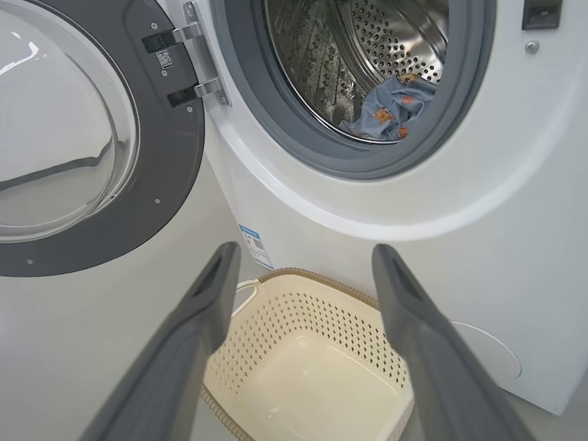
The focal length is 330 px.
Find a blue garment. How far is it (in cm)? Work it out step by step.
Pixel: (396, 101)
Edges: (364, 137), (421, 79)
Size in pixels = √((421 - 364)² + (137 - 79)²) = 81 px
True size ≈ 10.3 cm
Depth = focal length × true size / size in pixels = 330 × 10.3 / 81 = 42.0 cm
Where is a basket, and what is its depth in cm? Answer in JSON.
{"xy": [306, 382], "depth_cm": 50.0}
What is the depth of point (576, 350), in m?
0.295
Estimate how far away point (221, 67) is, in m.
0.456
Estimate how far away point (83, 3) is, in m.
0.366
